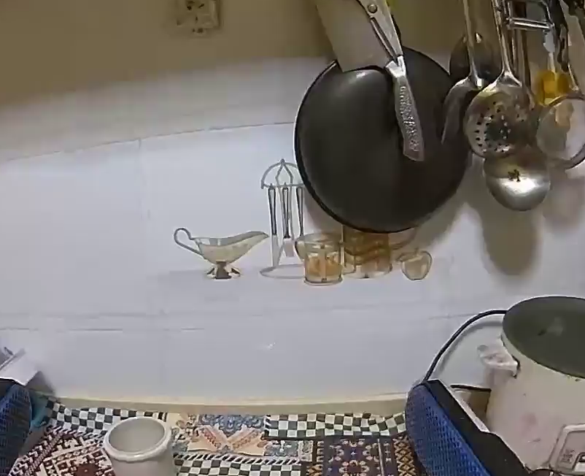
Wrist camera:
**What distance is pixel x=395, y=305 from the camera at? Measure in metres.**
Estimated at 0.657 m.

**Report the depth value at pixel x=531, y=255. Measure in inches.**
The camera is 25.1 in from pixel x=531, y=255.

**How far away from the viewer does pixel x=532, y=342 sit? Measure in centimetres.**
Around 53.9 cm.

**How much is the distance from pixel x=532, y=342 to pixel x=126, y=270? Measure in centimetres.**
59.7 cm or so.

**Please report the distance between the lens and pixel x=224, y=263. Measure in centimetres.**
Maybe 64.2 cm.

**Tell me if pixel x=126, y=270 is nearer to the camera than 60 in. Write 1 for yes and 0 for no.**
1

